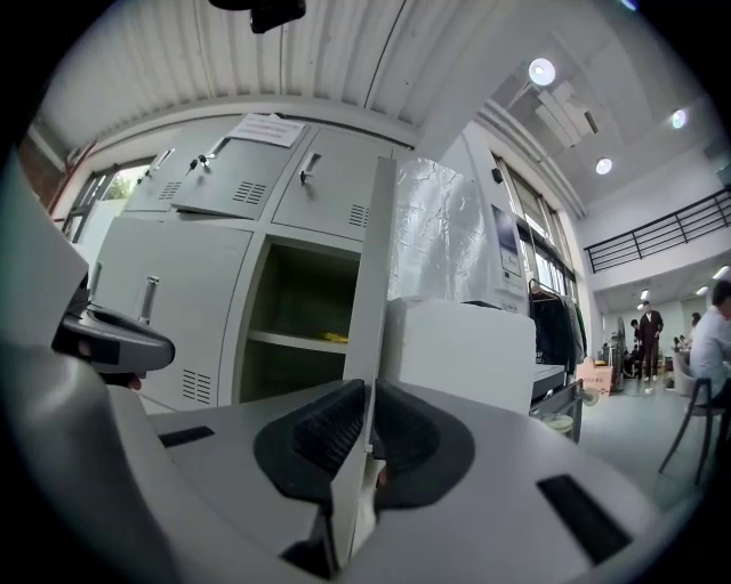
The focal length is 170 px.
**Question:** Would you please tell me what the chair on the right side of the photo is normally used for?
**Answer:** It is normally used for sitting on.

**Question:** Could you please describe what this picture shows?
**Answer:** A gripper with black ridged fingers is closed on the edge of an open door on a grey metal cabinet, inside a bright, high-ceilinged room with people in the background.

**Question:** Which of point (377,251) and point (322,368) is the camera farther from? Return JSON.
**Answer:** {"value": "point (322,368)"}

**Question:** How far away does the door near (371,297) sit from the point where this was shot (cm)? No need to be exact. Return JSON.
**Answer:** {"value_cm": 12}

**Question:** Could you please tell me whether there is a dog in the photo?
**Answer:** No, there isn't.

